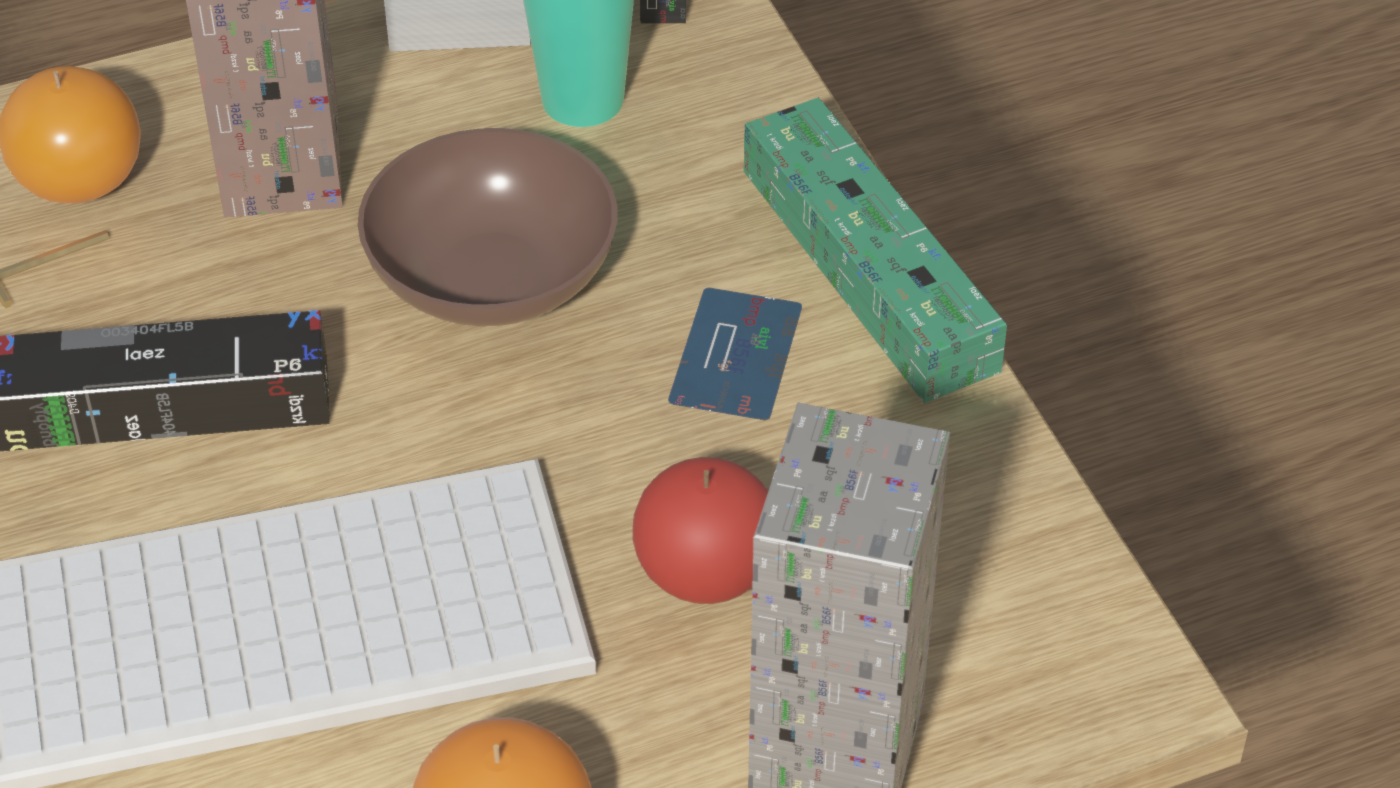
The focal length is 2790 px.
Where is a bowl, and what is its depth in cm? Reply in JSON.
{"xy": [488, 225], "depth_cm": 152.0}
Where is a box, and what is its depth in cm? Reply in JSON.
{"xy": [874, 250], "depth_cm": 146.0}
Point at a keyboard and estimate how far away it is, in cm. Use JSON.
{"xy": [282, 624], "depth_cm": 132.0}
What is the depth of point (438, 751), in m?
1.21
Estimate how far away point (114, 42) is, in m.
2.65
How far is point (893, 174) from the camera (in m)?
2.52
